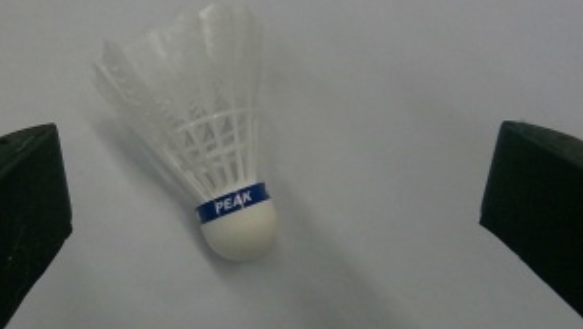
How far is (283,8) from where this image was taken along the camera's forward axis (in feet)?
0.668

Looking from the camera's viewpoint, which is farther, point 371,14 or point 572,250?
point 371,14

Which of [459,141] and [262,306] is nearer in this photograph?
[262,306]

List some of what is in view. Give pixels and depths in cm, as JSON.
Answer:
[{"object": "white shuttlecock", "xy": [223, 146], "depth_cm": 13.6}]

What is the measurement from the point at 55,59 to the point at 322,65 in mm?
122

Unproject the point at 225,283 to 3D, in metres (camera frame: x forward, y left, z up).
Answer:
(0.151, 0.024, -0.042)

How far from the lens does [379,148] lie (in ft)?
0.581

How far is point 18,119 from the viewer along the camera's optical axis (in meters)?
0.169

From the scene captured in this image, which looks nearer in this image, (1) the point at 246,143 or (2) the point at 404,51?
(1) the point at 246,143

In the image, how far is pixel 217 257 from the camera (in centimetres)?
15.4

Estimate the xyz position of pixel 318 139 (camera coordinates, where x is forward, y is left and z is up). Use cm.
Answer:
(17.7, -1.1, 1.1)

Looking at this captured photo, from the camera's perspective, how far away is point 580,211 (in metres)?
0.077

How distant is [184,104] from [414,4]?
136 mm

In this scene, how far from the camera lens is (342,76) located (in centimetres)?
19.0

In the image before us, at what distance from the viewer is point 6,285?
0.214 ft

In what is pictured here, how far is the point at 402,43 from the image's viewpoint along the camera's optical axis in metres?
0.200

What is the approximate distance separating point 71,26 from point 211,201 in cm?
12.4

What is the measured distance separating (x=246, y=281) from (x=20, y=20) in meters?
0.165
